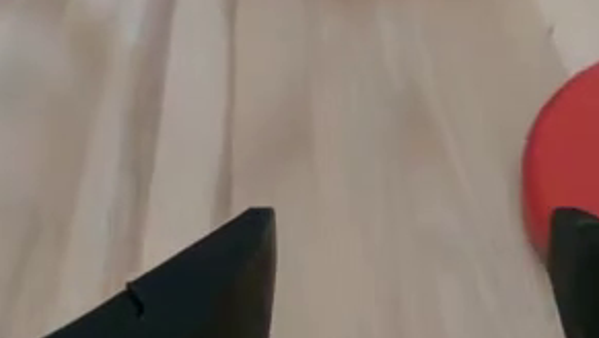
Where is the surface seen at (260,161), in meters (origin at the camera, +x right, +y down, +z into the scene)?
(-0.021, -0.004, 0.366)

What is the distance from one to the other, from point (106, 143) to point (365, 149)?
0.161 meters

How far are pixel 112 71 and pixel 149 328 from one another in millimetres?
406

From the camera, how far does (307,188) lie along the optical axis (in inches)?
13.57

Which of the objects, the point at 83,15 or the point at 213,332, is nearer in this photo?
the point at 213,332

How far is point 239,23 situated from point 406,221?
196 mm

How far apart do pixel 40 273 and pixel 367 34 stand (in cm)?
22.6

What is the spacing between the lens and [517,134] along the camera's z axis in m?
0.327

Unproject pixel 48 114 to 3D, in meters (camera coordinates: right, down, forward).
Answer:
(-0.161, -0.036, 0.442)

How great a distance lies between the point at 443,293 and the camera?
29.0 centimetres

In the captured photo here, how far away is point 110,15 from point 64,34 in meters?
0.035

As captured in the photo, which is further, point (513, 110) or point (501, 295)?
point (513, 110)

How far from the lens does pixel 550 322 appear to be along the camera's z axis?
0.269m

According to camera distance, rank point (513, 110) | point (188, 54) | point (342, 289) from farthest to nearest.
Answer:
1. point (188, 54)
2. point (513, 110)
3. point (342, 289)

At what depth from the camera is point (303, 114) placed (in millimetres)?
377

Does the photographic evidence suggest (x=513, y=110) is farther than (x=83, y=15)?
No

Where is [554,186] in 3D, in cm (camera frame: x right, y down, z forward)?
(10.7, 0.7, 27.5)

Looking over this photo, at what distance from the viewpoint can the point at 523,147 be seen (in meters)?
0.322

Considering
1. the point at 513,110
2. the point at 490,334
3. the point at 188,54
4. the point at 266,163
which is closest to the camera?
the point at 490,334

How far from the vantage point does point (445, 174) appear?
1.070 feet

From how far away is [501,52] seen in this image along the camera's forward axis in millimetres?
362

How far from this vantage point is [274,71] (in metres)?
0.406

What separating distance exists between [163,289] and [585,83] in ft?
0.898
